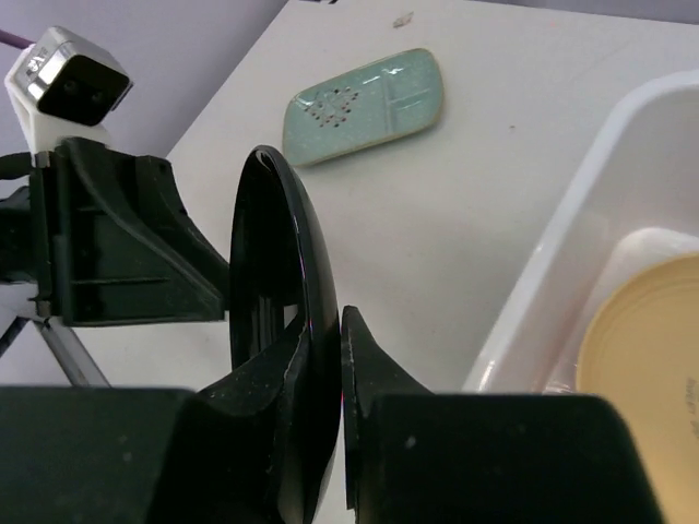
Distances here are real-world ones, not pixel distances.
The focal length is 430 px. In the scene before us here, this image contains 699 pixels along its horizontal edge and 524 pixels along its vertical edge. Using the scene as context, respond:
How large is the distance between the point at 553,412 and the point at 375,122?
1.785 ft

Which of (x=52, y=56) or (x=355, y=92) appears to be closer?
(x=52, y=56)

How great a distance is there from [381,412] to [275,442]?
1.59 inches

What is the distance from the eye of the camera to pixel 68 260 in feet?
0.73

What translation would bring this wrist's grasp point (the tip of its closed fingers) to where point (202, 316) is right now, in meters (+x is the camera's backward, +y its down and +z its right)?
(-0.074, 0.008, -0.071)

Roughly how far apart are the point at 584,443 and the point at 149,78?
80.5cm

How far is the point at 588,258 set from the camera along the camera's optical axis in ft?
0.96

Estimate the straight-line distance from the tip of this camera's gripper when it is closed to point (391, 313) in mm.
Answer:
297

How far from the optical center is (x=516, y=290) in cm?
23.3

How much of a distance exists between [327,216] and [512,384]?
32.6cm

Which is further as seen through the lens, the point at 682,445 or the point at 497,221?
the point at 497,221

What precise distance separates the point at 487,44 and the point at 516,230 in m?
0.27

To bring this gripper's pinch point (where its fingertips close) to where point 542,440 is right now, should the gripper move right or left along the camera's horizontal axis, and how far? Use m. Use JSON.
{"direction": "right", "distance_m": 0.021}

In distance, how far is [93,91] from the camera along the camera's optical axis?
0.812 ft

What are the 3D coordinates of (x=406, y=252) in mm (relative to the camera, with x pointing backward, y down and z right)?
(-461, -17, 61)

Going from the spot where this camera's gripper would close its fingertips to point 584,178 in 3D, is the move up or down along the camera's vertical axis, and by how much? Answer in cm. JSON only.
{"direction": "up", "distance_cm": 6.8}

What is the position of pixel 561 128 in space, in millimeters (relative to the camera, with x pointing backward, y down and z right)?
(-443, -147, 221)

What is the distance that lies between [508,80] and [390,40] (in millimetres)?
198

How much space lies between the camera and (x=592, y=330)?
27.1 centimetres

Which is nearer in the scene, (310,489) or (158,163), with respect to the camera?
(310,489)

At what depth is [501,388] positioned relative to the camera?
239mm

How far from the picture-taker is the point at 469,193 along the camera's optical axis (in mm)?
458

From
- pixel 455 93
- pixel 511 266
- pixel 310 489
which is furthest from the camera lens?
pixel 455 93

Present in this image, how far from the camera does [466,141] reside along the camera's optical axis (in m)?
0.48

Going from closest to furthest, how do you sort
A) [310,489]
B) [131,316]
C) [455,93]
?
1. [310,489]
2. [131,316]
3. [455,93]

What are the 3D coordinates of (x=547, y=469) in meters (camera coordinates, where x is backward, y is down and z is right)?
(-0.030, 0.014, 0.014)

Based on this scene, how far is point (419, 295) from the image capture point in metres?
0.43
